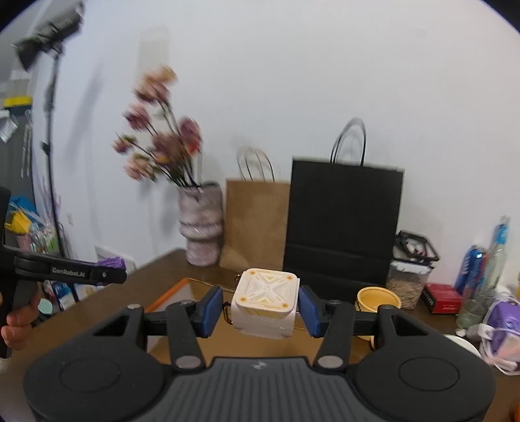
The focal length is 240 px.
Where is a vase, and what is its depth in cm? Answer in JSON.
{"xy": [199, 204], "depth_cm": 65.2}
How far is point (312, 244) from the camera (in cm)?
55.6
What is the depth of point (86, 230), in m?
1.240
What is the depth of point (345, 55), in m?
0.473
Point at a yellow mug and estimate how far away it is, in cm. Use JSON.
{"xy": [374, 296], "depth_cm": 46.6}
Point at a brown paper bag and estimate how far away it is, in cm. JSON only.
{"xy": [257, 207], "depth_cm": 64.1}
